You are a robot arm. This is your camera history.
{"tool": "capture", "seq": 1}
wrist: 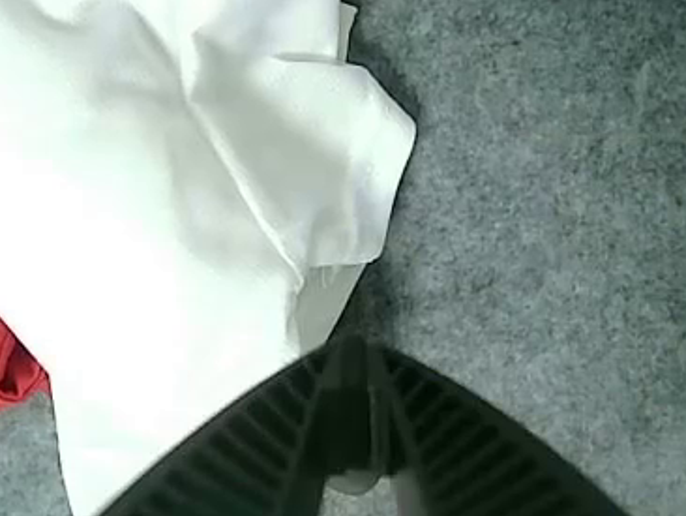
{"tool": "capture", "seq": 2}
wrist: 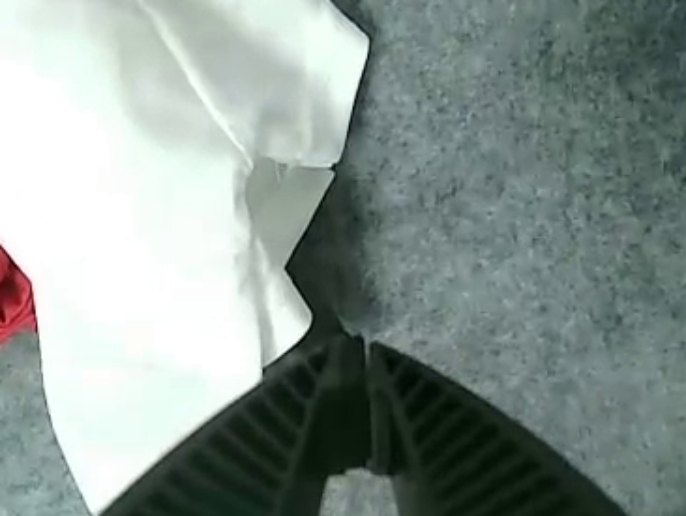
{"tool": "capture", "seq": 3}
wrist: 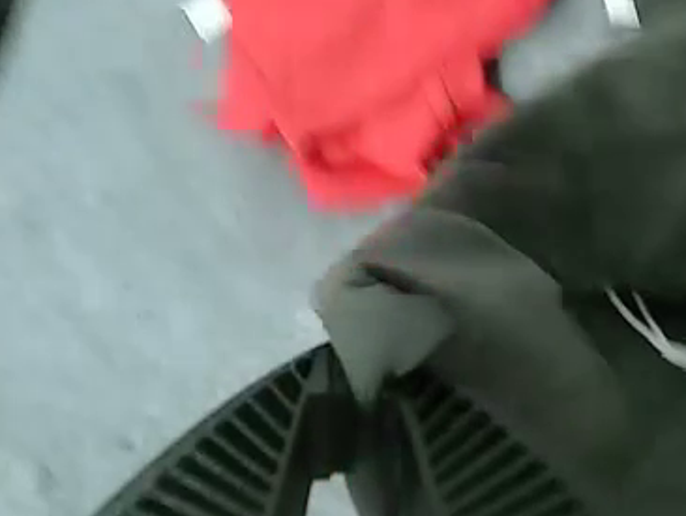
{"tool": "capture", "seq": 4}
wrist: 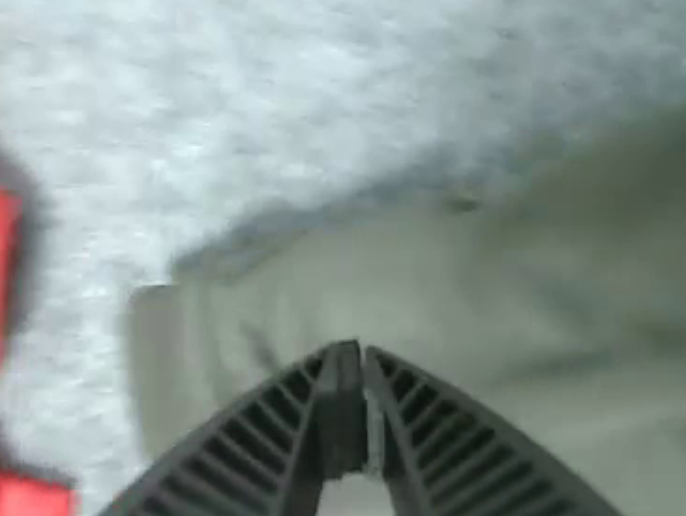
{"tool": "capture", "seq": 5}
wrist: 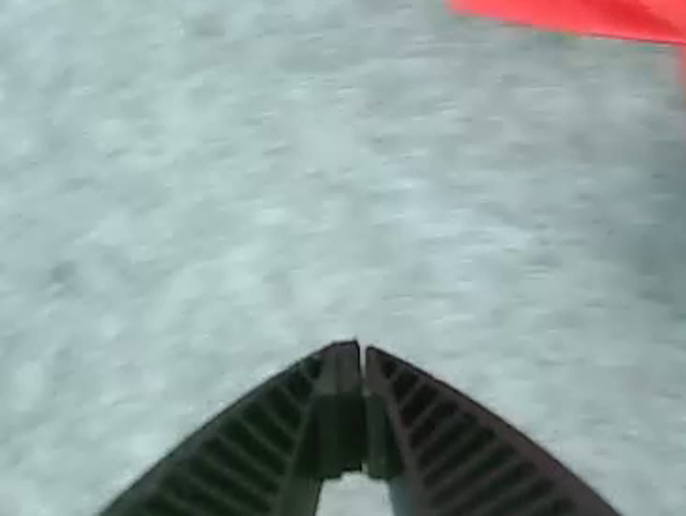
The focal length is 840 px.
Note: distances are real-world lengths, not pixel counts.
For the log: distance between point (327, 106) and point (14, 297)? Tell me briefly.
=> From point (327, 106) to point (14, 297) it is 11.0cm.
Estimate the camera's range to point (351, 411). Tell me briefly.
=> Point (351, 411) has a depth from the camera of 12.2cm.
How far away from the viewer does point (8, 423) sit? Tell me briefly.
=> Point (8, 423) is at a depth of 26.0cm.
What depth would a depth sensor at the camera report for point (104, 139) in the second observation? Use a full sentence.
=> From where the picture was taken, point (104, 139) in the second observation is about 21.4cm away.
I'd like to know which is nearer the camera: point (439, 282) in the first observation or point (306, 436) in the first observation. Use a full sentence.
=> Looking at point (439, 282) in the first observation and point (306, 436) in the first observation, what sits nearer the lens is point (306, 436) in the first observation.
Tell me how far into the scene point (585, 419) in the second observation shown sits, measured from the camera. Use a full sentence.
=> The estimated depth of point (585, 419) in the second observation shown from the camera is 25.7cm.
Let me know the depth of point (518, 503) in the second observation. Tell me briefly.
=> The depth of point (518, 503) in the second observation is 9.5cm.
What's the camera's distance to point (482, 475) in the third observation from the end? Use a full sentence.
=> Measured from the camera, point (482, 475) in the third observation from the end is 9.9cm away.
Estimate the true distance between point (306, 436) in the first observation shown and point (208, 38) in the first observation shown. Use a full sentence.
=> The direct distance between point (306, 436) in the first observation shown and point (208, 38) in the first observation shown works out to 13.2cm.
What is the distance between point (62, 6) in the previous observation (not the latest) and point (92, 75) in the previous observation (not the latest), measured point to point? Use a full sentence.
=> The distance of point (62, 6) in the previous observation (not the latest) from point (92, 75) in the previous observation (not the latest) is about 1.9cm.
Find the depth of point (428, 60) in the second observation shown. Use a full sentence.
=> The picture puts point (428, 60) in the second observation shown at a depth of 26.6cm.
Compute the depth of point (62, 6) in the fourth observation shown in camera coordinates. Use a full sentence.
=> Measured from the camera, point (62, 6) in the fourth observation shown is 21.2cm away.
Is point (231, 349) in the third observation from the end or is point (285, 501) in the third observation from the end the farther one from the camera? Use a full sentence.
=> Between point (231, 349) in the third observation from the end and point (285, 501) in the third observation from the end, the object deeper in the scene is point (231, 349) in the third observation from the end.
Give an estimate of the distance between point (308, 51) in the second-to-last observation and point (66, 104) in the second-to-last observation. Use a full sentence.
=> Point (66, 104) in the second-to-last observation lies at a distance from point (308, 51) in the second-to-last observation of about 6.3cm.
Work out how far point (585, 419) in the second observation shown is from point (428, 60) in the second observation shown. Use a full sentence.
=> Measured in 3D, the distance from point (585, 419) in the second observation shown to point (428, 60) in the second observation shown is 12.2cm.
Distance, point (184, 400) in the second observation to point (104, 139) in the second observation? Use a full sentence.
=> As the crow flies, point (184, 400) in the second observation to point (104, 139) in the second observation is 7.5cm.
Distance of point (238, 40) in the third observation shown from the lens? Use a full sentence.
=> The picture puts point (238, 40) in the third observation shown at a depth of 34.2cm.
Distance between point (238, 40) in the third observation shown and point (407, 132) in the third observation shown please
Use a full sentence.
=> The direct distance between point (238, 40) in the third observation shown and point (407, 132) in the third observation shown works out to 8.2cm.
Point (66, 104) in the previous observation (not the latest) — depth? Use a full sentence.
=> The distance between the lens and point (66, 104) in the previous observation (not the latest) is 21.4cm.
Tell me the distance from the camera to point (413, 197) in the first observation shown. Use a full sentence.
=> The range from the camera to point (413, 197) in the first observation shown is 26.2cm.
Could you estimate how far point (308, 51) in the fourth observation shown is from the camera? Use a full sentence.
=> Point (308, 51) in the fourth observation shown sits 19.9cm from the camera.
